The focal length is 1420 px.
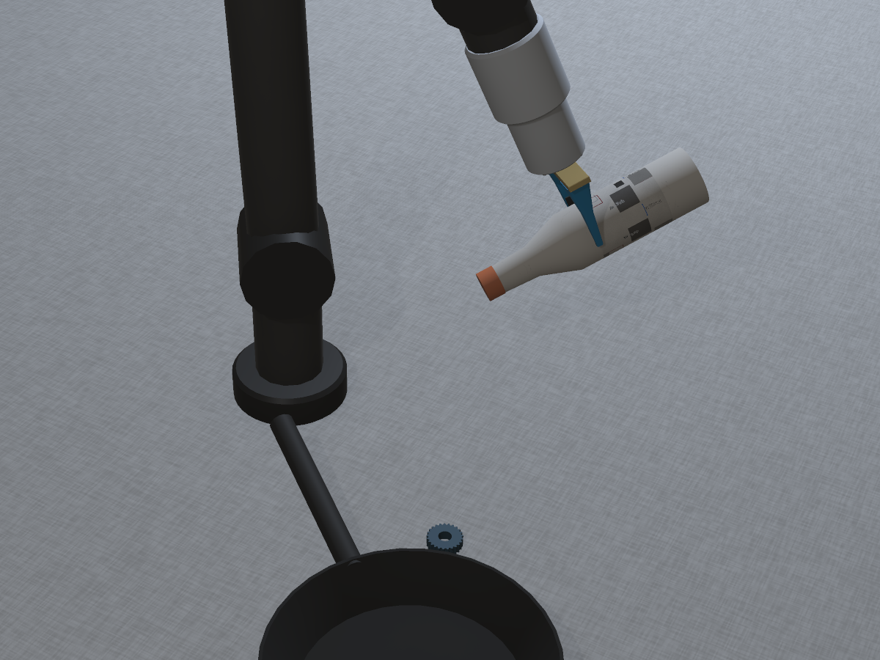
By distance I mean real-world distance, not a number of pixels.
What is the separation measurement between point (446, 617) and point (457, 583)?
30 millimetres

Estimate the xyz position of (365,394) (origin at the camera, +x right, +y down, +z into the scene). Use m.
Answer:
(-0.075, 0.066, 1.444)

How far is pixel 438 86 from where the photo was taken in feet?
6.542

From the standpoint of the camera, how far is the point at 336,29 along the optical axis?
83.89 inches

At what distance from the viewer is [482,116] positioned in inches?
75.81

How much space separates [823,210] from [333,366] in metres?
0.694

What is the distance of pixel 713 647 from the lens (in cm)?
119.1

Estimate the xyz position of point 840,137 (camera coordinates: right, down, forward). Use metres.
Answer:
(0.536, -0.258, 1.910)

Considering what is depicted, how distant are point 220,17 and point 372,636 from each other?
1239mm

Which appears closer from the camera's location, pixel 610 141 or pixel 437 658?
pixel 437 658

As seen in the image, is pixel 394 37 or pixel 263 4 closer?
pixel 263 4

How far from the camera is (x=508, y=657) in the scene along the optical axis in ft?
3.843

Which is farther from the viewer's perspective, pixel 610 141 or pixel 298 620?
pixel 610 141

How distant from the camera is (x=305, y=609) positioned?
117.2 cm

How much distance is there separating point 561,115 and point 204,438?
18.17 inches

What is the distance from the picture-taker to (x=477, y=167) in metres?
1.817

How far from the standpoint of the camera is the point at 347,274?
1.615 m

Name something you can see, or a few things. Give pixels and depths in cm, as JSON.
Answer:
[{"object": "gear", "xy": [445, 534], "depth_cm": 128.1}]
